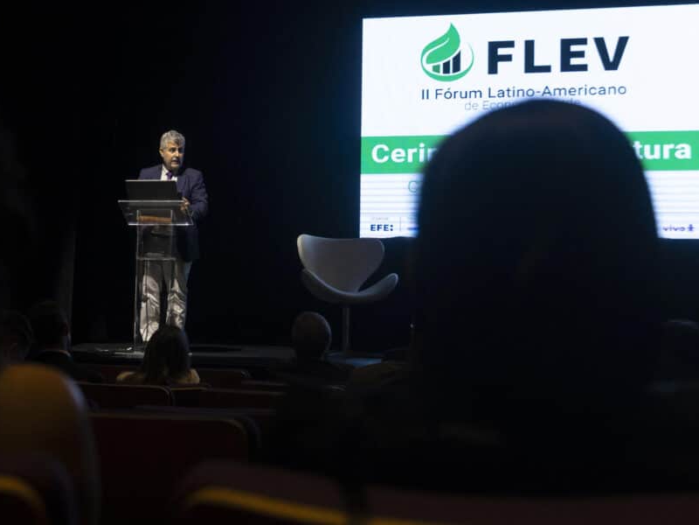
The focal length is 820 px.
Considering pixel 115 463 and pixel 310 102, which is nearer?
pixel 115 463

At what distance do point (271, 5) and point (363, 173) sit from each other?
6.01 ft

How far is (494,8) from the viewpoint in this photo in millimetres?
6528

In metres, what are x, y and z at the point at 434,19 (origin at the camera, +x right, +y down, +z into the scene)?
(0.65, -1.86, 6.29)

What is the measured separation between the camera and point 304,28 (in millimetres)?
7004

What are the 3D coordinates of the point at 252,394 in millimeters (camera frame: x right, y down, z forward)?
(-278, 375, 2324)

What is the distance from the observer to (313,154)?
701 cm

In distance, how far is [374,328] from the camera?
6.81 metres

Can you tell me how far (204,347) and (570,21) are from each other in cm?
373

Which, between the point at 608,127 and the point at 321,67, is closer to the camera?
the point at 608,127

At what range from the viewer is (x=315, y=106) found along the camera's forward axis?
23.0 ft

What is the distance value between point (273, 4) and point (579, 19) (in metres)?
2.58

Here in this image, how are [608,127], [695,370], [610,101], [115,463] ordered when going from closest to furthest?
[608,127]
[115,463]
[695,370]
[610,101]

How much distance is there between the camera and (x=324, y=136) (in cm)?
699

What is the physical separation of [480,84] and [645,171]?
5601 millimetres

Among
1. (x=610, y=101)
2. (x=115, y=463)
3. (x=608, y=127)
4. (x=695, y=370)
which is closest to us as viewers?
(x=608, y=127)

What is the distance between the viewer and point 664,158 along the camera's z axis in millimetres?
5987

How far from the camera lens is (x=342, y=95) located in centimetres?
694

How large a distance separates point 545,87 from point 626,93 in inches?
23.0

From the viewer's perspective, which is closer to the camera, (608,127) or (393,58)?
(608,127)

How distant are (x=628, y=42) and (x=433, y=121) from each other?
1509 mm

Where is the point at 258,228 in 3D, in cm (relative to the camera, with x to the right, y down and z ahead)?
(-80, -29, 711)

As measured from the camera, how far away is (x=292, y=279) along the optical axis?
7048mm
